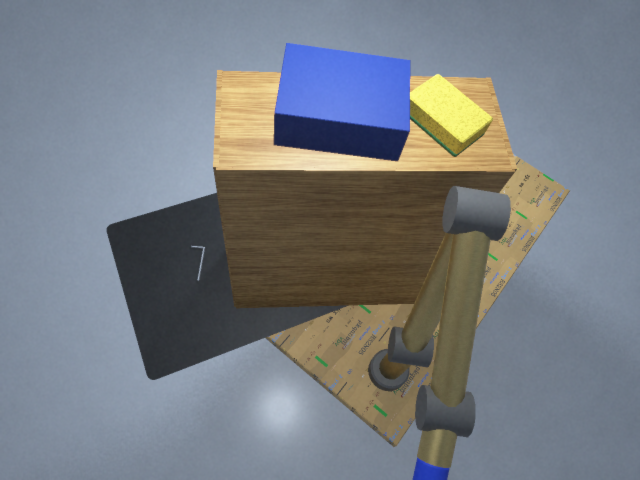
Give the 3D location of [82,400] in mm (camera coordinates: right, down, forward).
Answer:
(-772, 522, 1646)

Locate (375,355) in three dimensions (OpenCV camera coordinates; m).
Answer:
(0.114, 0.238, 1.044)

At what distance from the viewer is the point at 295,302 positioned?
108.5 centimetres

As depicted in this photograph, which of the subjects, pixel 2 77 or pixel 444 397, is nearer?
pixel 444 397

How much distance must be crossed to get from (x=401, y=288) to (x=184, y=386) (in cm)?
97.9

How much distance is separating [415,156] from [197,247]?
63.3 cm

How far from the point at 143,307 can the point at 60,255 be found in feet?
3.235

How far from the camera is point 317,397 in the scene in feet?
5.653

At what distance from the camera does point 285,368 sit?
1757 millimetres

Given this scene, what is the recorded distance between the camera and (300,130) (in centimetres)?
63.4

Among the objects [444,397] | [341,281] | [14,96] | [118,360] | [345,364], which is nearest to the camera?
[444,397]

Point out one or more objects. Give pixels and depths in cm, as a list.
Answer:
- sponge [447,115]: 67.4 cm

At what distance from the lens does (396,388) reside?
1.025m

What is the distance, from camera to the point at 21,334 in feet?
5.655

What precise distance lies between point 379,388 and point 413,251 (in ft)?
1.060

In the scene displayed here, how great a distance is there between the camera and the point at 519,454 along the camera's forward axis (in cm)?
170.2

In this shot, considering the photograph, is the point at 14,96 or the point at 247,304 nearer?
the point at 247,304

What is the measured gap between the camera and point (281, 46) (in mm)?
2472
